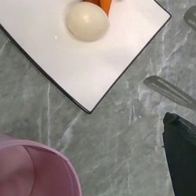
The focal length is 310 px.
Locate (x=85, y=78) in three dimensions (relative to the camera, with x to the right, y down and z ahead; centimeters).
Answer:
(-1.7, -2.7, 42.1)

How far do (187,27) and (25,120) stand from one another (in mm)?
325

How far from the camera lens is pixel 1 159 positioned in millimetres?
373

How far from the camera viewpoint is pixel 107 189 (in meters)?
0.443

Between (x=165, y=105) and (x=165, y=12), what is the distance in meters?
0.147

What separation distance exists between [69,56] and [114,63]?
0.069 metres

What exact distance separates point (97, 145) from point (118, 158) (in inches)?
1.58

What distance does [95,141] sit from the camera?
1.443 ft

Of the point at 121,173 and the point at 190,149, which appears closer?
the point at 190,149

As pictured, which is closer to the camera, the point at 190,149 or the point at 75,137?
the point at 190,149

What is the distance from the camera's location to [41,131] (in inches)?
15.96

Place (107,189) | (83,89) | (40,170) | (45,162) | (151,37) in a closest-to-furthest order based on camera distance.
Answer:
(45,162)
(40,170)
(83,89)
(107,189)
(151,37)

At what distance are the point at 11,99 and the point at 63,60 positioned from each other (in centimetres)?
8.6

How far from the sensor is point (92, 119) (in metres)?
0.440

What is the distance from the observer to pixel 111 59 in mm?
444

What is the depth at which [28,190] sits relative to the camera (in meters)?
0.383

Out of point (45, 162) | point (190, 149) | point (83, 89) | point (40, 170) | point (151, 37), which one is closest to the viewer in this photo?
point (190, 149)

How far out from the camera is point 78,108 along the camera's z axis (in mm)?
431

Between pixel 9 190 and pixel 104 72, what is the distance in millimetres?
199

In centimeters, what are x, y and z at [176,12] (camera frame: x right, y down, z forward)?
(13.6, -14.7, 52.7)

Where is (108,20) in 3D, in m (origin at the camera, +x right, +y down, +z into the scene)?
(0.014, -0.107, 0.423)

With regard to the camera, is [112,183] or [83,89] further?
[112,183]

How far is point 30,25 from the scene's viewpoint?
394 mm
